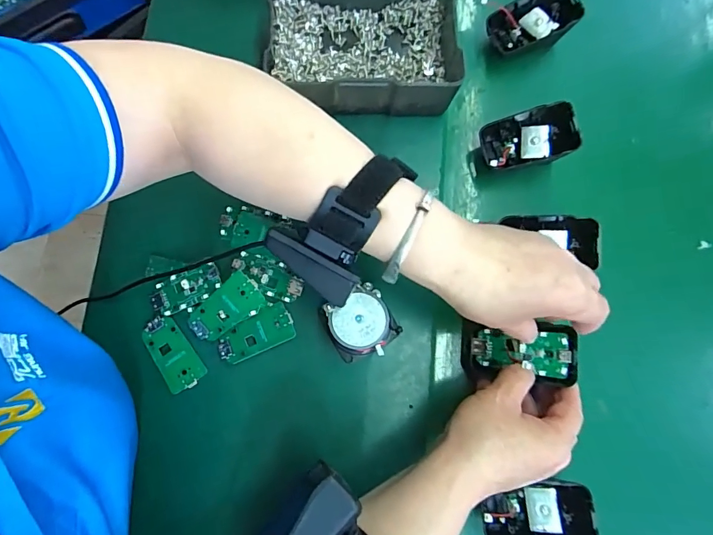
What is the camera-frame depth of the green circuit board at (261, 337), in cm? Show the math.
Edges: (218, 350), (292, 317)
Physical size parallel to the image plane: about 6.6 cm
Size in the image = sqrt((292 - 218)^2 + (350 - 317)^2) = 81 px
Focal length: about 410 px
Distance from the camera = focal length * physical size / size in the image = 410 * 6.6 / 81 = 33.4 cm
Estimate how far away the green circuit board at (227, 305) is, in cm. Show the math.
Edges: (196, 337), (255, 283)
Physical size parallel to the image plane: about 6.5 cm
Size in the image = sqrt((255 - 196)^2 + (337 - 283)^2) = 80 px
Distance from the camera = focal length * physical size / size in the image = 410 * 6.5 / 80 = 33.3 cm
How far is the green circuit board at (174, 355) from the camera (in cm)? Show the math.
Edges: (152, 319), (192, 387)
Physical size parallel to the image plane: about 6.6 cm
Size in the image = sqrt((192 - 152)^2 + (387 - 319)^2) = 79 px
Distance from the camera = focal length * physical size / size in the image = 410 * 6.6 / 79 = 34.3 cm
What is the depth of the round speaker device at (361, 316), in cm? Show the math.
Edges: (349, 295), (383, 355)
Physical size parallel to the image plane: about 5.3 cm
Size in the image = sqrt((383 - 349)^2 + (355 - 295)^2) = 69 px
Distance from the camera = focal length * physical size / size in the image = 410 * 5.3 / 69 = 31.5 cm
